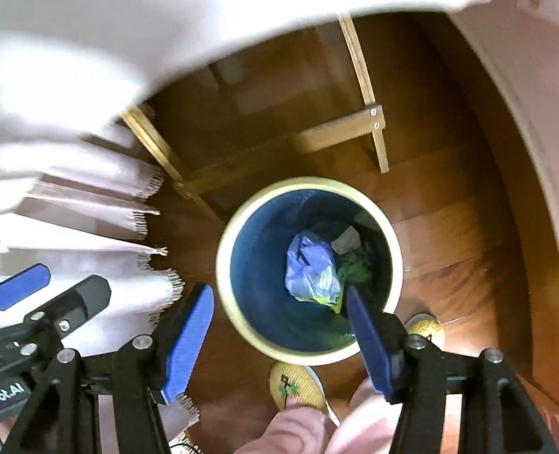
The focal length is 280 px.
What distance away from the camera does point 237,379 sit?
0.601 meters

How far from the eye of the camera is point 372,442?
0.324 metres

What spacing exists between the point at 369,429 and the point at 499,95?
54.3cm

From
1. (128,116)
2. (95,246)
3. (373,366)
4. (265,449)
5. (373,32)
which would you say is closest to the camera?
(373,366)

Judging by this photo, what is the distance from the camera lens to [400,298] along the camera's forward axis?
50.2 cm

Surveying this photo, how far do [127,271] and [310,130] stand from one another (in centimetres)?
46.5

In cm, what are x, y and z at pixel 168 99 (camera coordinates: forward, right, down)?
(75.1, -34.8, -39.3)

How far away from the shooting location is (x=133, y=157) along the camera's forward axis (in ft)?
2.008

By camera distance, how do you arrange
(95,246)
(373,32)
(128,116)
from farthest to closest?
(373,32), (95,246), (128,116)

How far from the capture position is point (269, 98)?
2.116 feet

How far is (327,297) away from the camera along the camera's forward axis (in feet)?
1.586

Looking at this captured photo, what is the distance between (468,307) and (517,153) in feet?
1.075

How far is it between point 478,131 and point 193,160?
0.703m

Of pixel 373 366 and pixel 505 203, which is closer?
pixel 373 366

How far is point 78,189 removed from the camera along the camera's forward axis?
47.8 centimetres

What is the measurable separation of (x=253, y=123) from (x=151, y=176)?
27.9cm

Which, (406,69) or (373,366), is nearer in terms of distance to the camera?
(373,366)

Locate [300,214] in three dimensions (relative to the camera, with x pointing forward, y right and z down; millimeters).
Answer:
(466, 35, -20)

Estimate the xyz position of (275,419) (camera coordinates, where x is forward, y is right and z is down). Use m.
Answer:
(0.422, -0.009, 0.353)

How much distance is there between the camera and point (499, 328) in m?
0.423

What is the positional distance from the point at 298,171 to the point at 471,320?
49.0cm

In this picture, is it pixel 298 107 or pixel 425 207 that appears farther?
pixel 298 107

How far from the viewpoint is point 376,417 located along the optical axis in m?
0.363
